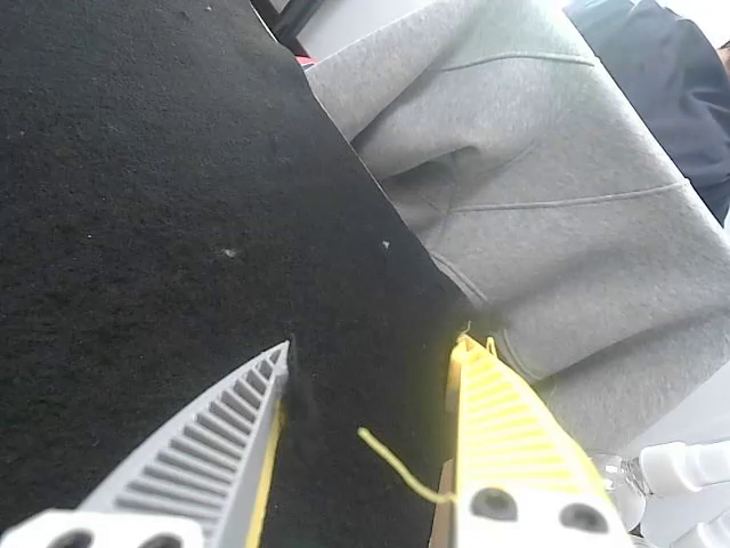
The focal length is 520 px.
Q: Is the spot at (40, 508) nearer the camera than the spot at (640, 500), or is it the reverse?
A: The spot at (40, 508)
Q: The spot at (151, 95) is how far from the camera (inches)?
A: Roughly 12.0 inches
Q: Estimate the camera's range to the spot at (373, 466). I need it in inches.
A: Roughly 10.8 inches
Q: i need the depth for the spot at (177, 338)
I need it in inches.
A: Roughly 9.1 inches
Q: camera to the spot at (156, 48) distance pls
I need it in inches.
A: Roughly 13.1 inches
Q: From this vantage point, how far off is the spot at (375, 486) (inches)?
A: Roughly 10.6 inches
